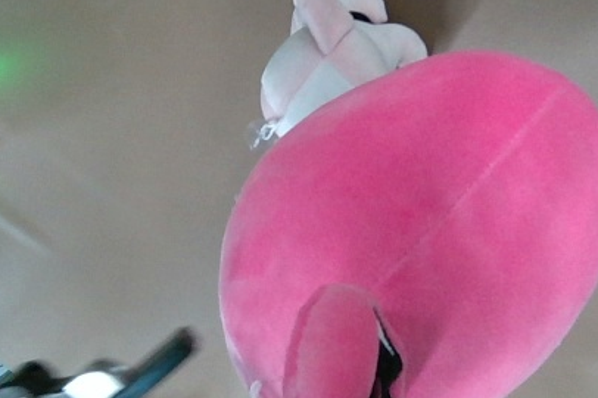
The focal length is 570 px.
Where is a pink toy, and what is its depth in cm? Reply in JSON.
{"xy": [444, 202], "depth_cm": 17.6}
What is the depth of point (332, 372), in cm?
12.6
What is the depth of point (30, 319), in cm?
109.7
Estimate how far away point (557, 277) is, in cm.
19.0
